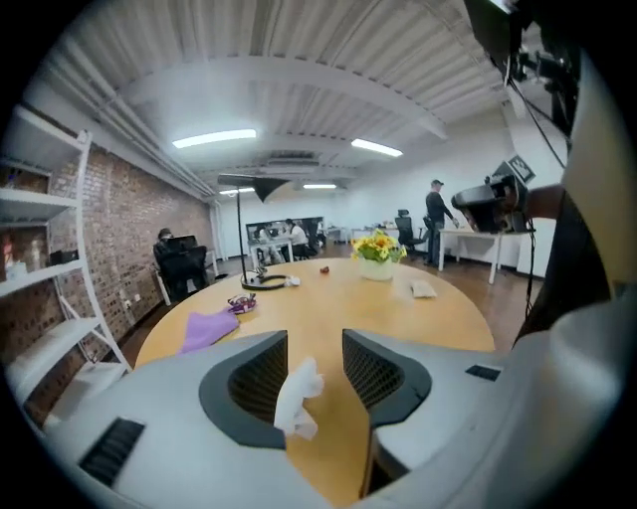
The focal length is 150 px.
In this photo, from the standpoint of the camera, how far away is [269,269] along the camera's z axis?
34.11 inches

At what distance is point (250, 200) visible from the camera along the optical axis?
17.196 feet

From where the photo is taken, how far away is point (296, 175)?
5.144 m

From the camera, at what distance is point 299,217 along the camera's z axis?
6038mm

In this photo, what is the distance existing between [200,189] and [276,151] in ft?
8.986

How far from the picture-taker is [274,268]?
885 millimetres

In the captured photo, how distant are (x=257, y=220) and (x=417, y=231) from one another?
5380 millimetres

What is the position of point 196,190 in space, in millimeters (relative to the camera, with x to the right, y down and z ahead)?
(-3914, -2056, 3842)

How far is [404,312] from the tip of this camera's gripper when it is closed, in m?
0.331

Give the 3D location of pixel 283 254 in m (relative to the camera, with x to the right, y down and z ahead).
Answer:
(-0.804, -0.012, 3.314)

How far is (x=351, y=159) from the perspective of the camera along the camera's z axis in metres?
4.359

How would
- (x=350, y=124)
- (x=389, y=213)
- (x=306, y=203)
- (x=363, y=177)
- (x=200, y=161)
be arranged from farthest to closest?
(x=306, y=203)
(x=363, y=177)
(x=389, y=213)
(x=200, y=161)
(x=350, y=124)

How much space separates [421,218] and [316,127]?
3285mm

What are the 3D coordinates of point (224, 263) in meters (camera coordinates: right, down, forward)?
(-3.437, 0.342, 4.971)

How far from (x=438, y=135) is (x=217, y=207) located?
7.077 meters

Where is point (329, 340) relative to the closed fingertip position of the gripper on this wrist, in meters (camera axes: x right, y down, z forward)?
(0.014, 0.127, 0.182)

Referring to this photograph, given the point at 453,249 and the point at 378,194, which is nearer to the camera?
the point at 453,249

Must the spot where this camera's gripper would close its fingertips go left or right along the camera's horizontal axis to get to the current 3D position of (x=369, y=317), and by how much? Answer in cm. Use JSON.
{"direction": "right", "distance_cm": 11.8}

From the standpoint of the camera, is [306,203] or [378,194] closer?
[378,194]

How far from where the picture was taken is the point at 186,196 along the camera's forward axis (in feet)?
10.939

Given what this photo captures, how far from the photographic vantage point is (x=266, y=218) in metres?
5.579

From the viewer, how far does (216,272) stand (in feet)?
10.303

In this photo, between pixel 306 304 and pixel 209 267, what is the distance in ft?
18.114

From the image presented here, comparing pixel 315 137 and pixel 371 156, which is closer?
pixel 315 137

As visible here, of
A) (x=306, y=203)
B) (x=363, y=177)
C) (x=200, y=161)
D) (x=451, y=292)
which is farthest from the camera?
(x=306, y=203)

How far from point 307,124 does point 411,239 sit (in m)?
3.505

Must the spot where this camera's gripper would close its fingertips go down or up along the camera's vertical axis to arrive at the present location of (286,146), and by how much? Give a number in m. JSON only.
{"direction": "up", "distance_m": 2.354}
